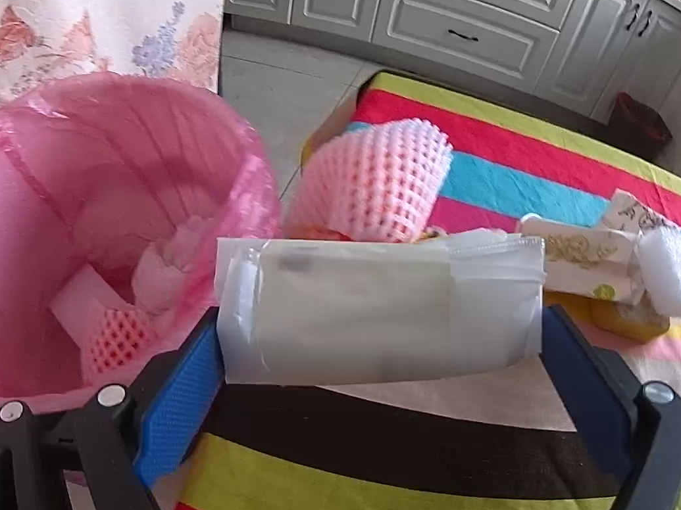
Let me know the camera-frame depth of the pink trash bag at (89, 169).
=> approximately 26.4 centimetres
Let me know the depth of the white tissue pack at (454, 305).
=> approximately 10.6 centimetres
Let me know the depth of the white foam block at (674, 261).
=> approximately 20.8 centimetres
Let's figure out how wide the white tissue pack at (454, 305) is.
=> approximately 3.9 centimetres
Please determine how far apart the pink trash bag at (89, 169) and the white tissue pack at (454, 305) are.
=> approximately 30.7 centimetres
